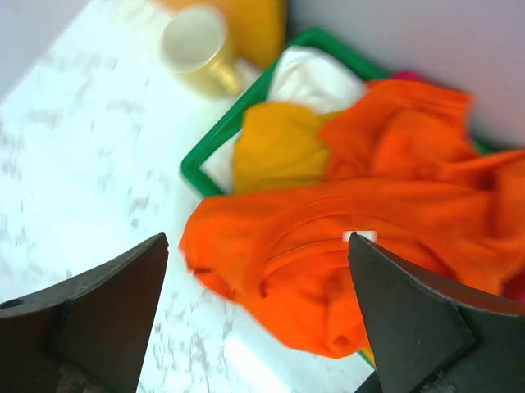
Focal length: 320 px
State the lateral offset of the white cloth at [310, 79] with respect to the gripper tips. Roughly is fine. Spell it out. six centimetres to the right
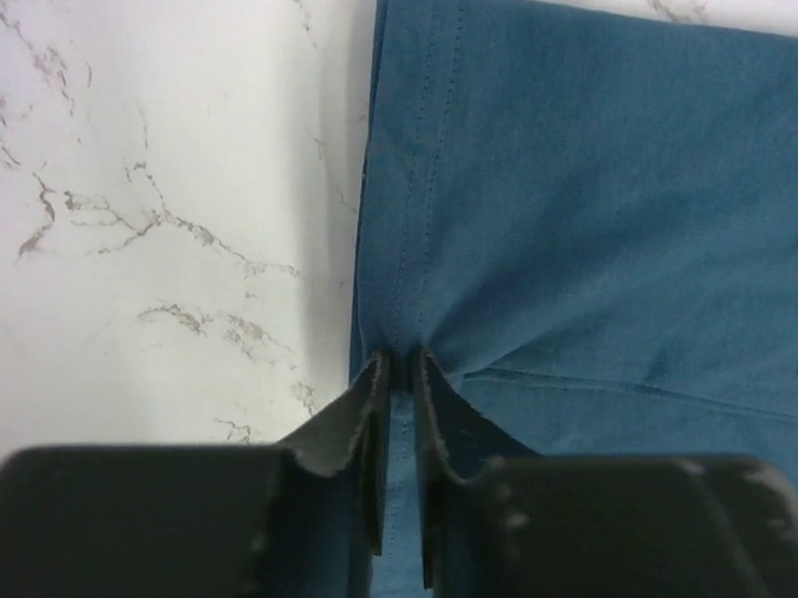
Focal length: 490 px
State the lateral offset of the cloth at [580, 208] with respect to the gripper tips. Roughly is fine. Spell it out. five centimetres to the right
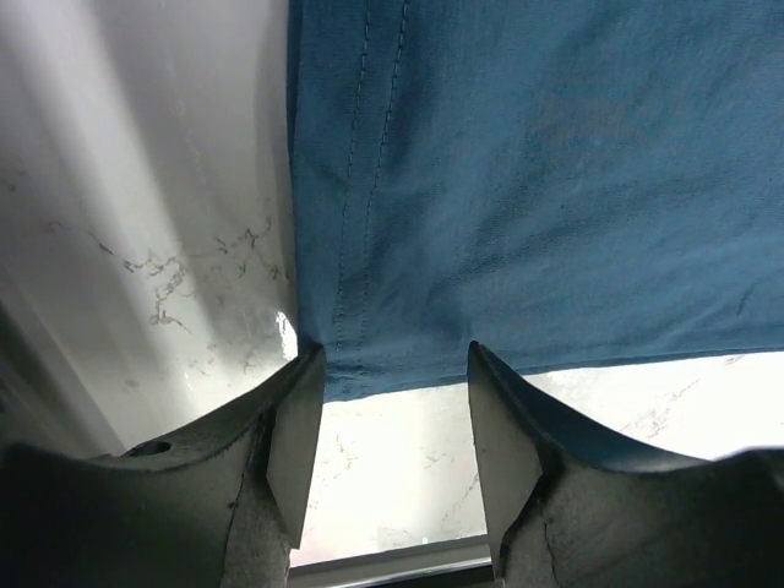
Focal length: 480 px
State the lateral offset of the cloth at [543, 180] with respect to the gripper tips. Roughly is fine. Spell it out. four centimetres to the right
